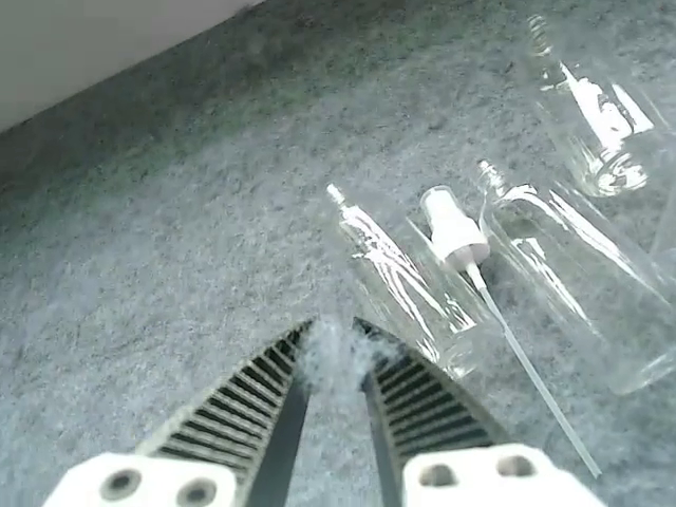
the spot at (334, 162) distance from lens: 29.7 centimetres
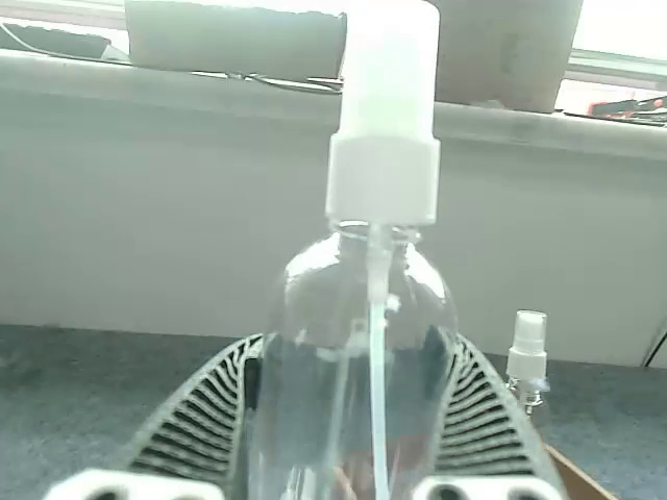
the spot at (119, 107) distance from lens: 44.3 centimetres
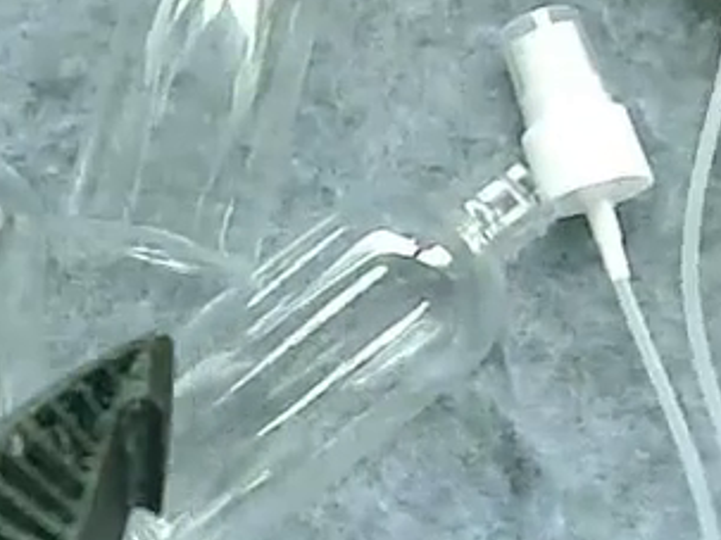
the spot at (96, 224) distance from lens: 24.4 centimetres
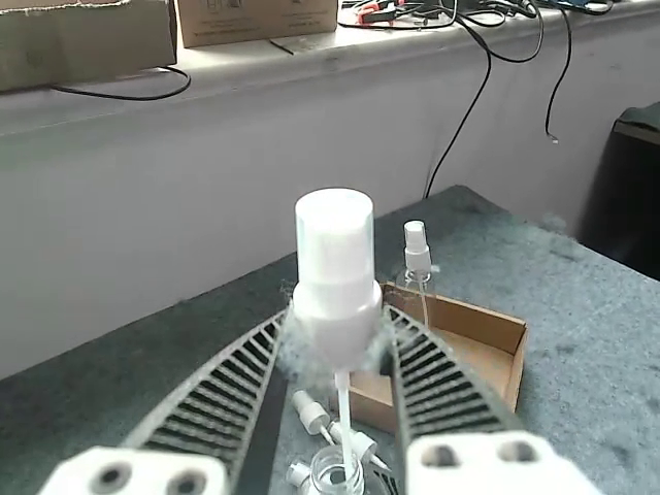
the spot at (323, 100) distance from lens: 55.3 centimetres
